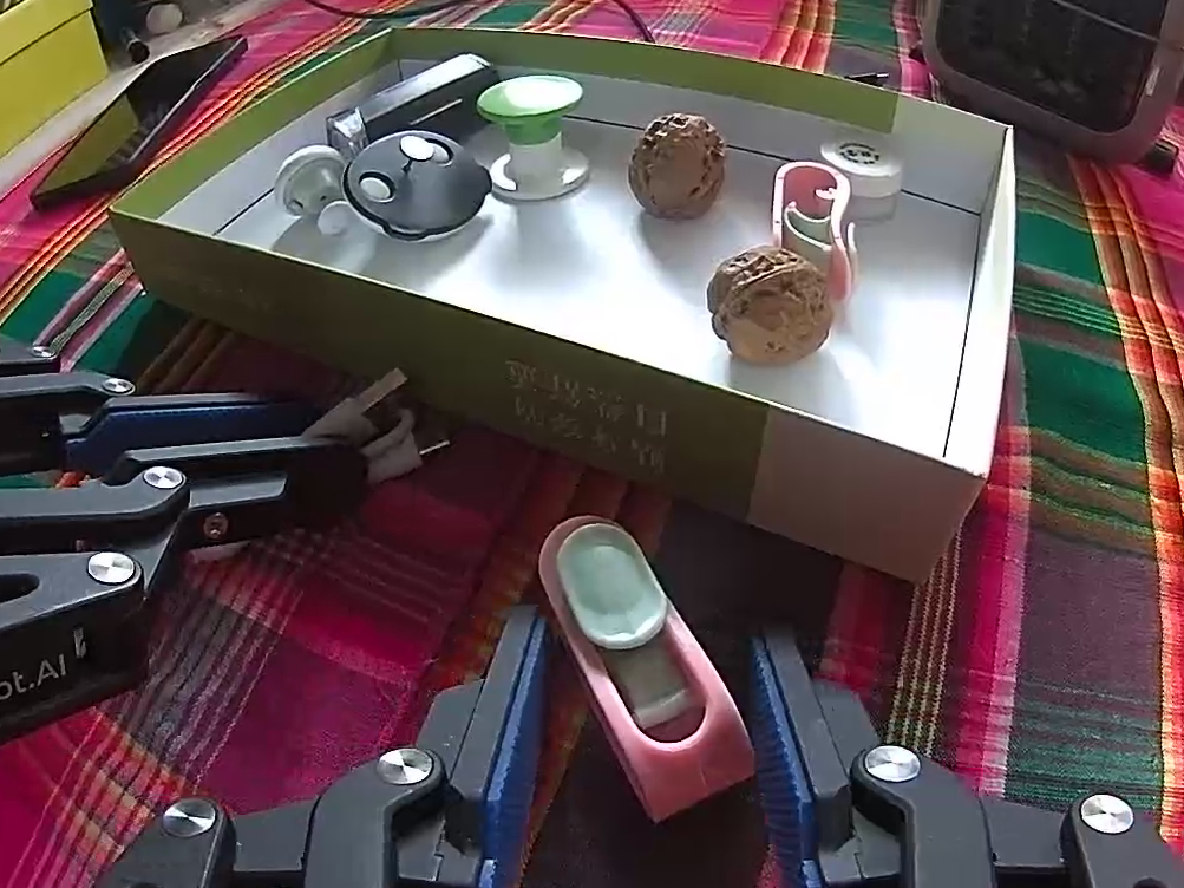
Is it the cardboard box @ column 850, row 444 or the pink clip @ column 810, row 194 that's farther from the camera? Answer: The pink clip.
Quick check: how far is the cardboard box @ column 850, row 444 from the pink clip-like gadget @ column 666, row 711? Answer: My estimate is 5.0 cm.
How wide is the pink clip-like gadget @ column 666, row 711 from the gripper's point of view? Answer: My estimate is 1.7 cm.
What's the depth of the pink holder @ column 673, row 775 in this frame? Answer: I'd say 9.9 cm.
